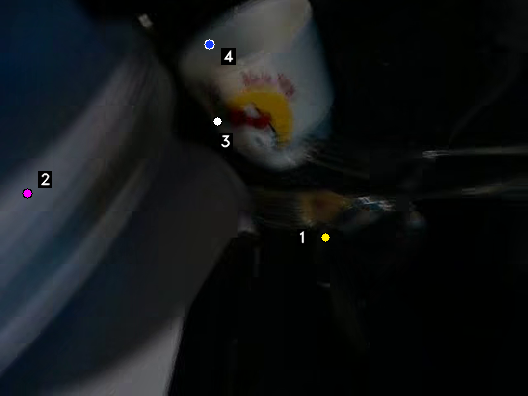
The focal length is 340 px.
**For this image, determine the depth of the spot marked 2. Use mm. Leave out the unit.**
104

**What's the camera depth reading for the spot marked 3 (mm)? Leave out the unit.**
210

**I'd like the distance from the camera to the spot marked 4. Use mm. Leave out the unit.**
193

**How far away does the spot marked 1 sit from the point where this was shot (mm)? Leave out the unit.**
109

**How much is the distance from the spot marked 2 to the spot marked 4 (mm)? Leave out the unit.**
132

